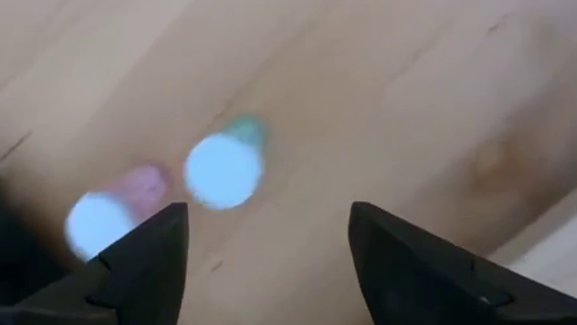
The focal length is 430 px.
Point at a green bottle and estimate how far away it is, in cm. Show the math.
Pixel: (226, 166)
Endpoints: (185, 162), (264, 162)
Apparent size = 264 - 185 = 79 px
Physical size: about 2.9 cm
Distance = focal length * physical size / apparent size = 430 * 2.9 / 79 = 15.8 cm
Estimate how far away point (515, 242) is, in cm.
17.2
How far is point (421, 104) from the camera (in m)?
0.197
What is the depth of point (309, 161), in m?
0.211
